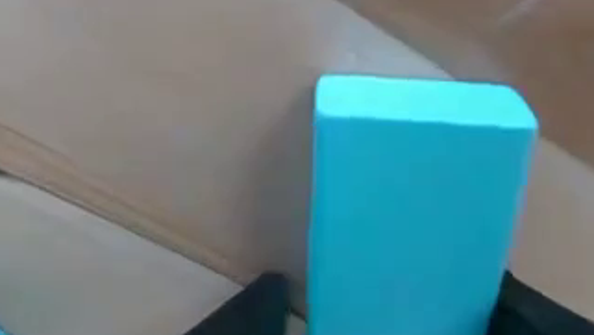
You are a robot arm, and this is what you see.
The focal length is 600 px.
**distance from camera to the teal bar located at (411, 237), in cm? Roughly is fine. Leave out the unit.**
8

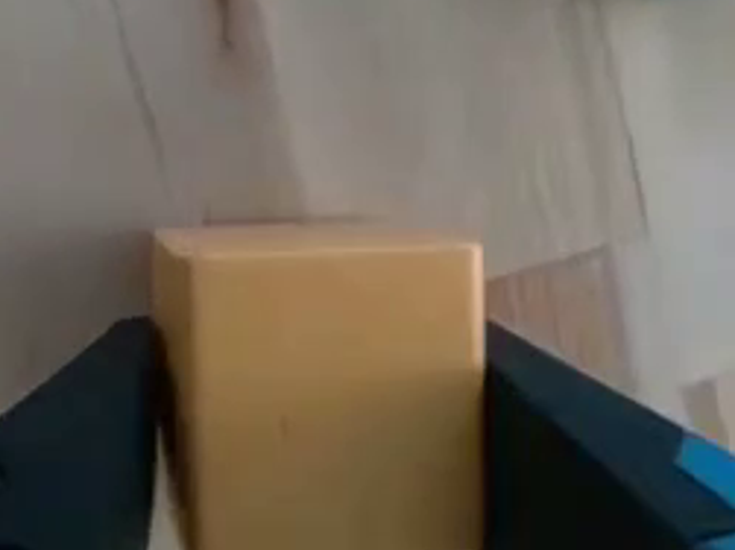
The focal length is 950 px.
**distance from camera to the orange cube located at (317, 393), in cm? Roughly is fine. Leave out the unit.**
9

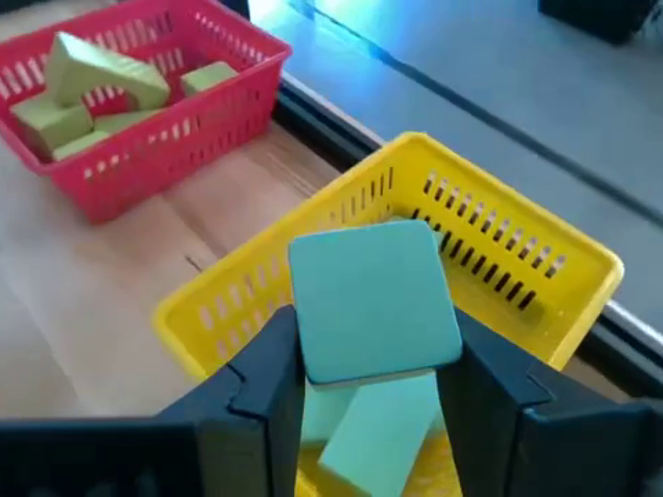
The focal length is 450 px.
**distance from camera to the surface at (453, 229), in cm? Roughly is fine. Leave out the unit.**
23

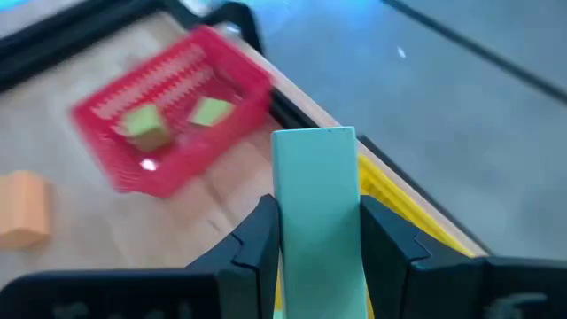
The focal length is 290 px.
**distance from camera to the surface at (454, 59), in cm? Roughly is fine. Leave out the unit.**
141

